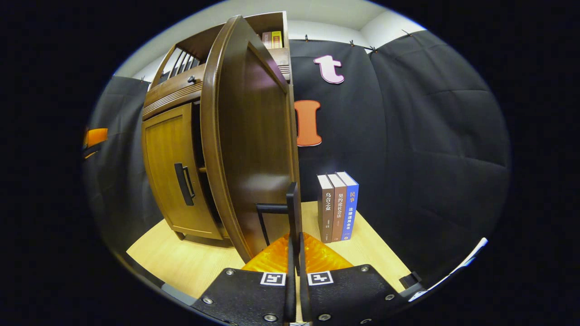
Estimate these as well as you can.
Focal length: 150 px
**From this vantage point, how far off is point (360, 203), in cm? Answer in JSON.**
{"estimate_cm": 101}

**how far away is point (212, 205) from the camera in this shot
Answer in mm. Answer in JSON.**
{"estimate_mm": 449}

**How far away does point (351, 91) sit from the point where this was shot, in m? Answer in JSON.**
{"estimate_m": 0.83}

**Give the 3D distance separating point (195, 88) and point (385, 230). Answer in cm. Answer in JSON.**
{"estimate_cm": 150}

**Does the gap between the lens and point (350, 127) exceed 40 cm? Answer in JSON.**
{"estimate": true}

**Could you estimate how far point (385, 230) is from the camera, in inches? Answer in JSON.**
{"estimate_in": 35}

